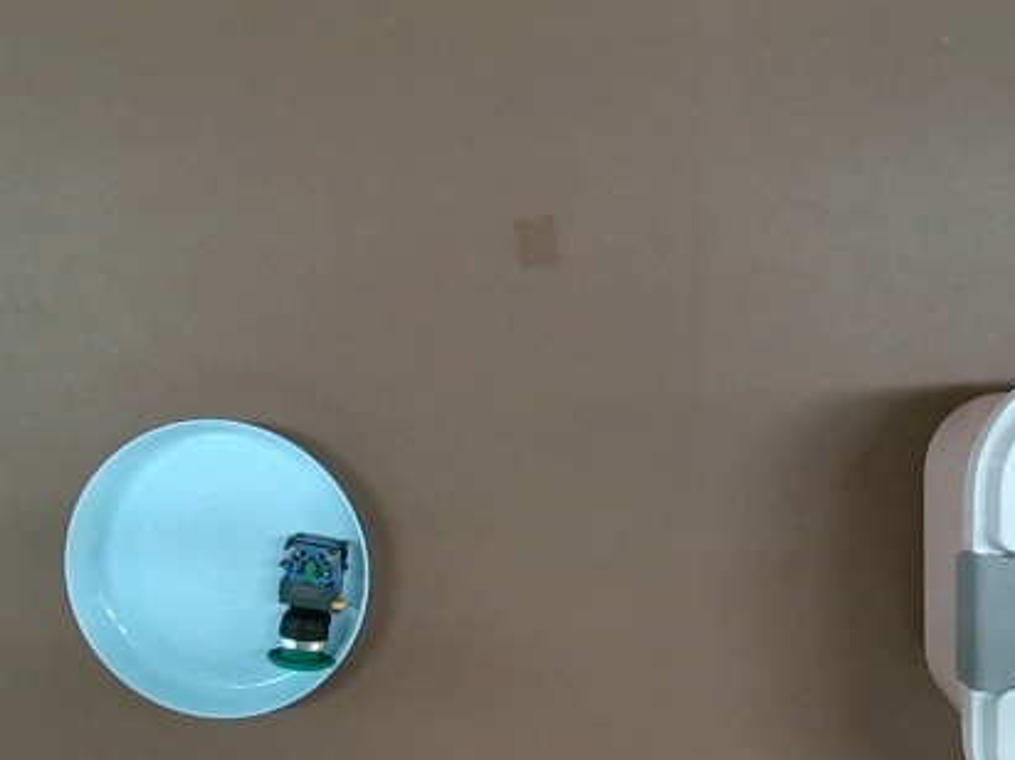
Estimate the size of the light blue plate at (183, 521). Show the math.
Real size ≈ 18.4 cm
Edges: (65, 568), (366, 568)
Size in the image = 366 − 65 = 301 px
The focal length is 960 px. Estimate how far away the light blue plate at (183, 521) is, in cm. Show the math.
Depth = focal length × real size / size in the image = 960 × 18.4 / 301 = 58.7 cm
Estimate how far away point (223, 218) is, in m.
0.566
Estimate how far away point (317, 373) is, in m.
0.578
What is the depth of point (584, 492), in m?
0.584
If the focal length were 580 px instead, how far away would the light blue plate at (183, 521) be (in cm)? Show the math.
Depth = focal length × real size / size in the image = 580 × 18.4 / 301 = 35.5 cm
